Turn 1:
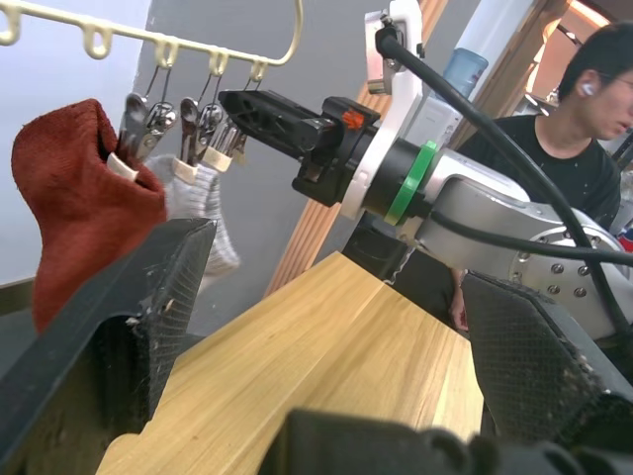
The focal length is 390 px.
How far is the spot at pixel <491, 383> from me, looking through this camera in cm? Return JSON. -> {"value_cm": 8.5}
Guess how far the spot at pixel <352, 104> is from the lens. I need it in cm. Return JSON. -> {"value_cm": 22.1}
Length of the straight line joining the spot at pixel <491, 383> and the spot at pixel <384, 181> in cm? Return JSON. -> {"value_cm": 14.3}
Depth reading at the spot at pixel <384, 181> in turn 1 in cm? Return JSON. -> {"value_cm": 21.3}
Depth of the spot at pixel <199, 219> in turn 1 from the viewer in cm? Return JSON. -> {"value_cm": 9.4}
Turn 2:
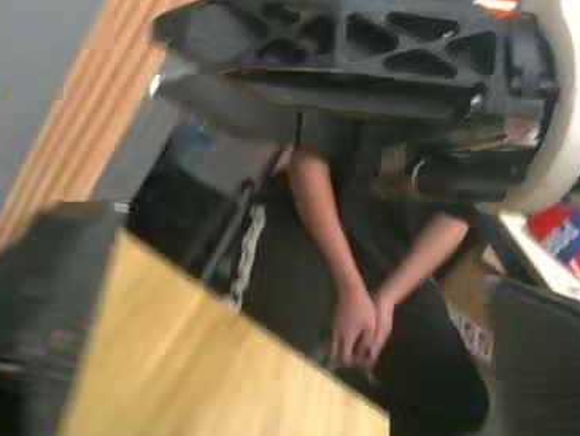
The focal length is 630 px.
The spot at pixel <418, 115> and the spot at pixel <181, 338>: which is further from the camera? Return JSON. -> {"value": "spot at pixel <181, 338>"}
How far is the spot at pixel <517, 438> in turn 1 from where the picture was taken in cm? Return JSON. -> {"value_cm": 7.4}
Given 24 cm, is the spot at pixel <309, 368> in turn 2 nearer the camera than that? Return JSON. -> {"value": false}
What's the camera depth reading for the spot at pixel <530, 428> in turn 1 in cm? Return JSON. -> {"value_cm": 7.1}
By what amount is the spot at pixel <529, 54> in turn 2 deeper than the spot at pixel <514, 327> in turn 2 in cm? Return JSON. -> {"value_cm": 4.8}
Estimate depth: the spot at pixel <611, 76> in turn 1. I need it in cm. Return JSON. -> {"value_cm": 80.8}
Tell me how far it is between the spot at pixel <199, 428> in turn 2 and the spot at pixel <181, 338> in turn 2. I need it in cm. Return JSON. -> {"value_cm": 8.9}
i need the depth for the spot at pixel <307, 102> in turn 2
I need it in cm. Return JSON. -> {"value_cm": 12.5}
